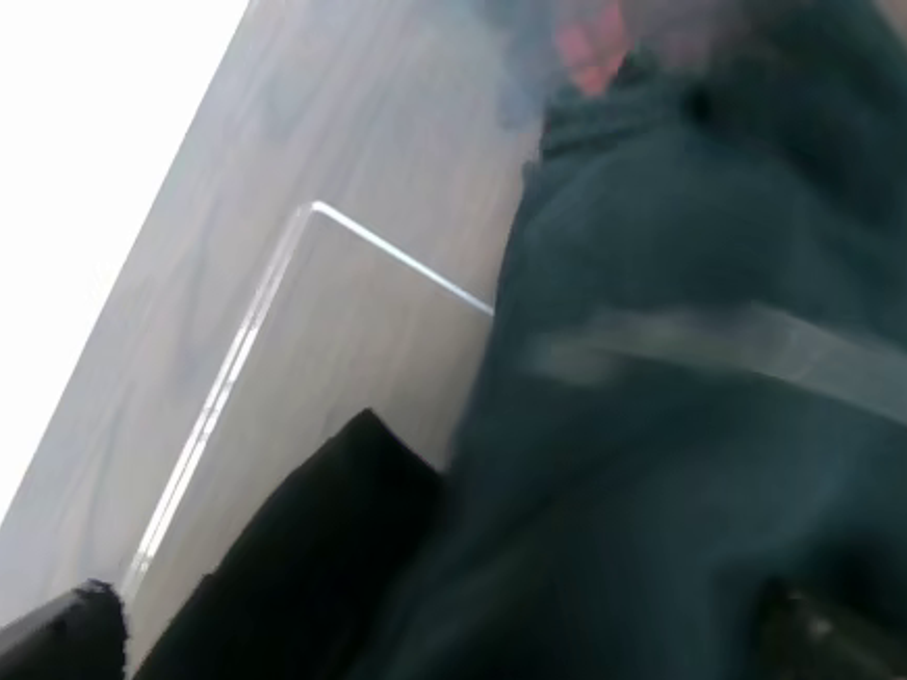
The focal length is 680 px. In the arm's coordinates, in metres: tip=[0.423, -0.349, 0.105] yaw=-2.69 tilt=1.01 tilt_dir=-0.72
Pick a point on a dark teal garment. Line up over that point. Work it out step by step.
Dark teal garment: at (781, 184)
Going straight down, the gripper lands at: (631, 652)
Offset right in the image ≈ 0.059 m
Offset up in the image ≈ 0.092 m
Image right, in the arm's axes = (cos(yaw), sin(yaw)) = (cos(-2.69), sin(-2.69)) = (-0.900, -0.436)
Image up, in the arm's axes = (-sin(yaw), cos(yaw)) = (0.436, -0.900)
Move = offset right · image right + offset up · image up = 0.059 · (-0.900, -0.436) + 0.092 · (0.436, -0.900) = (-0.013, -0.109) m
New position = tip + move = (0.423, -0.349) + (-0.013, -0.109) = (0.410, -0.458) m
Length of the move = √((-0.013)² + (-0.109)²) = 0.110 m
Lined up before the move (within 0.02 m)? 0.110 ≥ 0.02, so no
